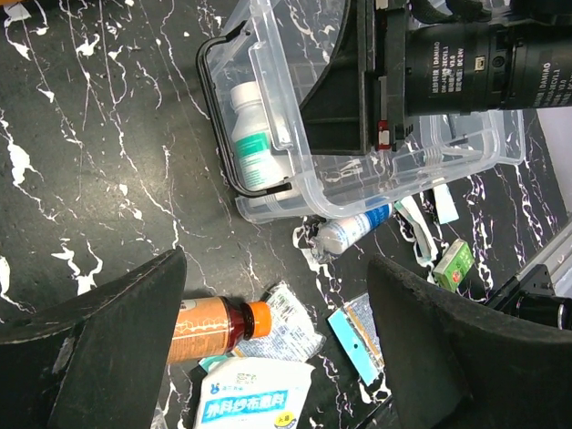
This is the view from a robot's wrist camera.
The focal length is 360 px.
Can you tell me which is farther away, pixel (189,370) or pixel (427,356)?
[A] pixel (427,356) [B] pixel (189,370)
=> B
Can you tell me which is farther away, pixel (551,97) or pixel (207,178)?
[A] pixel (207,178) [B] pixel (551,97)
=> A
Can you tell me which is farther away, pixel (257,106) or pixel (92,362)?
[A] pixel (257,106) [B] pixel (92,362)
=> A
Tell me how far into the scene pixel (144,314) sits, measured from the camera.
[A] 6.3in [B] 4.1in
=> B
How distant is pixel (189,370) from pixel (144,314)?
[A] 16.7in [B] 8.1in
=> B
how far is it pixel (427,356) to pixel (207,178)
[A] 21.2in [B] 9.8in [C] 4.5in [D] 45.9in
=> B
Now find how far pixel (257,106) is from pixel (92,362).
[A] 4.5in [B] 9.5in
=> B
